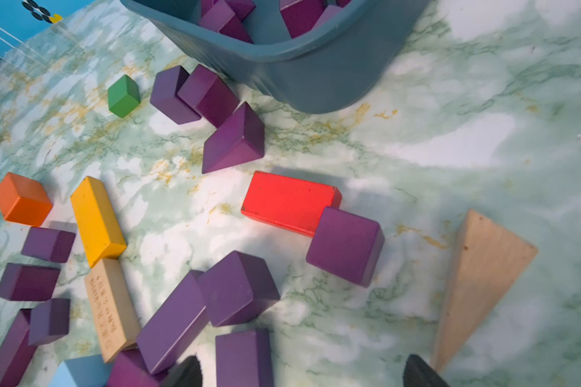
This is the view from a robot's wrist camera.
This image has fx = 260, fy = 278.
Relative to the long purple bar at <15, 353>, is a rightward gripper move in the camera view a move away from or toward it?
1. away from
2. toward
1
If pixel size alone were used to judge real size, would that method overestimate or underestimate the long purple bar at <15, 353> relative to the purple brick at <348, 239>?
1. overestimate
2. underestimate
2
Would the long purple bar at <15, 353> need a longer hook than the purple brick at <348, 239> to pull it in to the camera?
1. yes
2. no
1
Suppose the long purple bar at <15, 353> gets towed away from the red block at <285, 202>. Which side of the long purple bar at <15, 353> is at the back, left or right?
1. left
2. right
2
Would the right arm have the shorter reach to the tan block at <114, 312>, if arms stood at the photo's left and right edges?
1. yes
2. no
2
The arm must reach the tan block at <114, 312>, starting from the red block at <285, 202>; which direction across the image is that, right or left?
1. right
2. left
2
